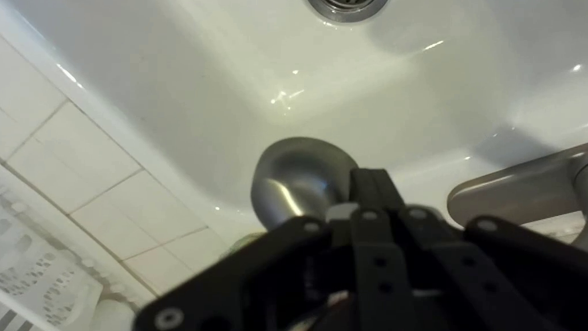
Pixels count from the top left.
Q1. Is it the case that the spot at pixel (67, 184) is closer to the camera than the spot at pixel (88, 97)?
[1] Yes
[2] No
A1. [2] No

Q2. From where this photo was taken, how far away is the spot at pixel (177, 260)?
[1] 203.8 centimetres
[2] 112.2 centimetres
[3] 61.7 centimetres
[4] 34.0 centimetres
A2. [3] 61.7 centimetres

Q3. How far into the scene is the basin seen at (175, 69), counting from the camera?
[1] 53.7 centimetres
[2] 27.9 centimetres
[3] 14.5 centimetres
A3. [1] 53.7 centimetres

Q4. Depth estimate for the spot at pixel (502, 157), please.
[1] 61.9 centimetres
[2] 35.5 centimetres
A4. [2] 35.5 centimetres

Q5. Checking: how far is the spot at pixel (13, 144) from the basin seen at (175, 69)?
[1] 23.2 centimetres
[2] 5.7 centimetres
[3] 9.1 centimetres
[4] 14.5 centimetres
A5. [1] 23.2 centimetres

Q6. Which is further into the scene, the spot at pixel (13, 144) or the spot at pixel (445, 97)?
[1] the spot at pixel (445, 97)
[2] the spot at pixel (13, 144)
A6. [2] the spot at pixel (13, 144)

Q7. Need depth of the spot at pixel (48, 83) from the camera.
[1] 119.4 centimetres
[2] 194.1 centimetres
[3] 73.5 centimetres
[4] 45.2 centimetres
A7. [4] 45.2 centimetres

